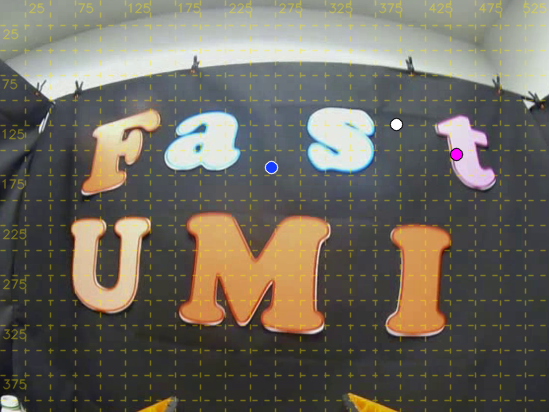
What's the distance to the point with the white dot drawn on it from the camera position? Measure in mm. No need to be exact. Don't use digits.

eight hundred sixty-seven millimetres

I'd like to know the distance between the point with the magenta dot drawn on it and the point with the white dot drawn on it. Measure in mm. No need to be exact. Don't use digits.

one hundred ninety-eight millimetres

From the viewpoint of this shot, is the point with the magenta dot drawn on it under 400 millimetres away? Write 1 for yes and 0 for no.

0

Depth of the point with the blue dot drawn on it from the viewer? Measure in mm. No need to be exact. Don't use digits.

eight hundred twenty-five millimetres

